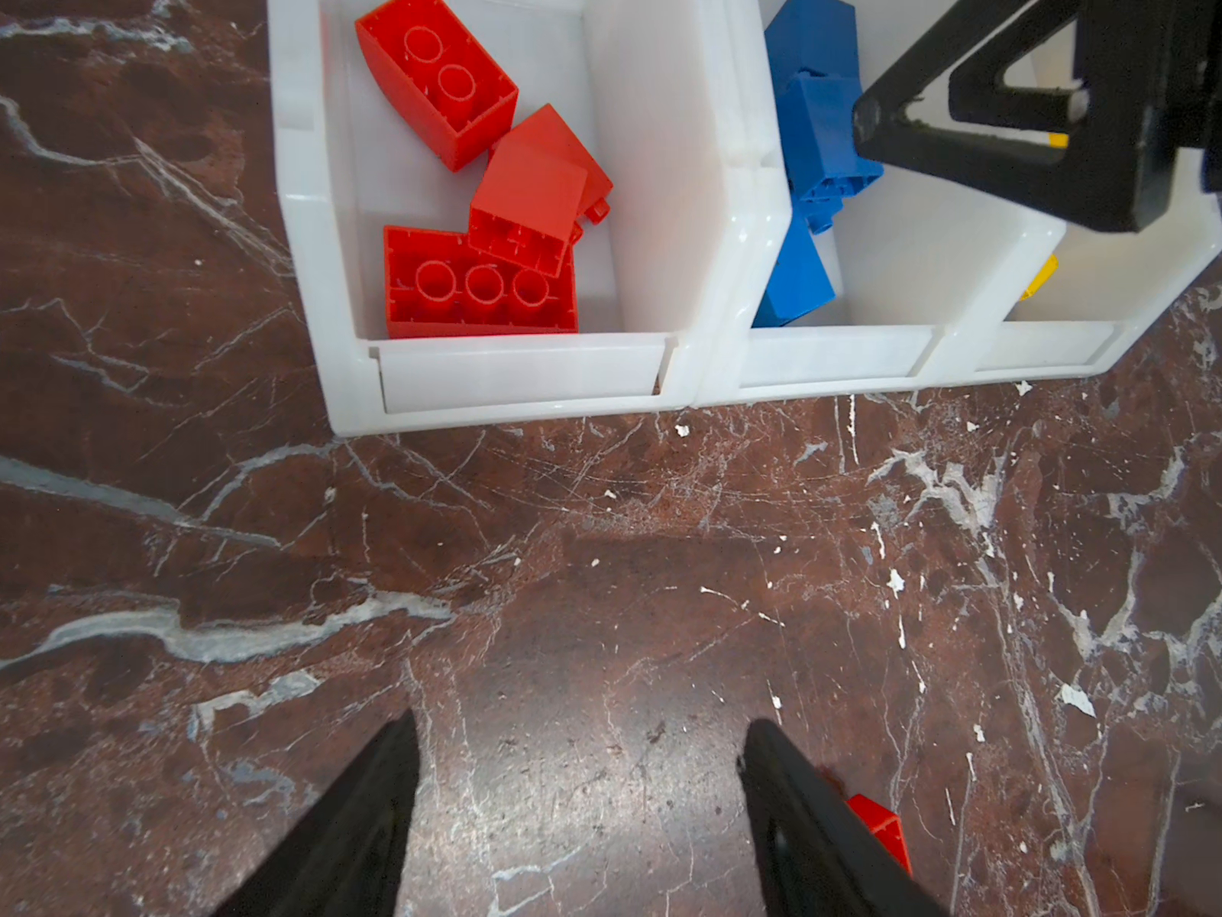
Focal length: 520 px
Q1. Ignore everything else; how wide is the red lego at column 528, row 196 (inches)?
A1. approximately 1.3 inches

Q2. How far back from the lens is the red lego at column 528, row 196 (inches)?
A2. approximately 6.5 inches

Q3. Taking depth into account, what's the distance between the red lego at column 528, row 196 and the red-lego bin at column 437, row 74 (inches)?
A3. approximately 2.4 inches

